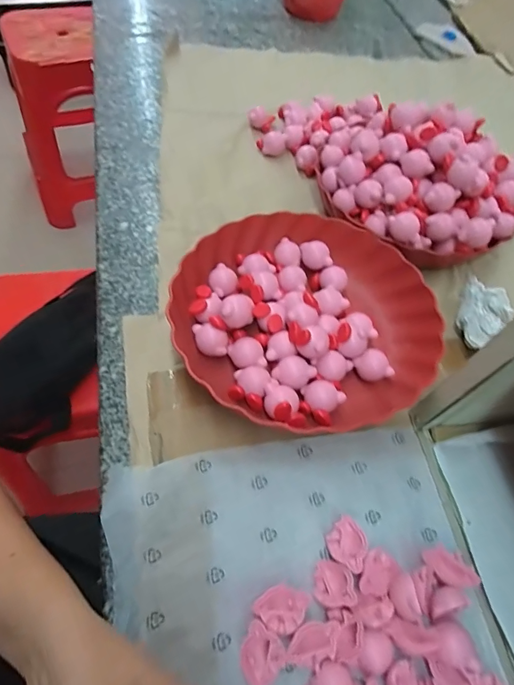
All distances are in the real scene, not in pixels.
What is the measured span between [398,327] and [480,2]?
1.156 m

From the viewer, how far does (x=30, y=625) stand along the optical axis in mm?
226

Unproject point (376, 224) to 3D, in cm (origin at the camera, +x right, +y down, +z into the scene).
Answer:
(12.9, -12.7, 45.5)

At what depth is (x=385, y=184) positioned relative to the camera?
45.4 centimetres

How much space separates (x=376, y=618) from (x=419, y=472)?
11.7 centimetres

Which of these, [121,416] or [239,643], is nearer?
[239,643]

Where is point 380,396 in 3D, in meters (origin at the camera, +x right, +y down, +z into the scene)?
(0.113, 0.049, 0.387)

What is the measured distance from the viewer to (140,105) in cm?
61.5

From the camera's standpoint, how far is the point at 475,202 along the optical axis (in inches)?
17.81

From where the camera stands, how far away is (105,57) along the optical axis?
0.660 metres

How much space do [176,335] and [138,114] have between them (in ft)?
1.302

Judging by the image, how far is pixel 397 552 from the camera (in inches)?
12.41

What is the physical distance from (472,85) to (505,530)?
80.0cm

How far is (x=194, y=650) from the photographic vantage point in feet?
0.887

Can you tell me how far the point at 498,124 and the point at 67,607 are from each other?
0.921 meters

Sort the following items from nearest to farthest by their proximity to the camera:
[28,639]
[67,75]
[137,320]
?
[28,639] → [137,320] → [67,75]

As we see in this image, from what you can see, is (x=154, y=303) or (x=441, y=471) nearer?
(x=441, y=471)

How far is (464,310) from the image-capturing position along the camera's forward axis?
428 millimetres

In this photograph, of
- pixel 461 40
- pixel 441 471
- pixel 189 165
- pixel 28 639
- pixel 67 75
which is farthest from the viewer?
pixel 67 75

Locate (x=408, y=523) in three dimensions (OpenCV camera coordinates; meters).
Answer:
(0.119, 0.142, 0.330)

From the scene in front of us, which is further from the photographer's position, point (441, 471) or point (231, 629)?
point (441, 471)

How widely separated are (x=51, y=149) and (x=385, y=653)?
1.586 m

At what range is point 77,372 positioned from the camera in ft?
1.934
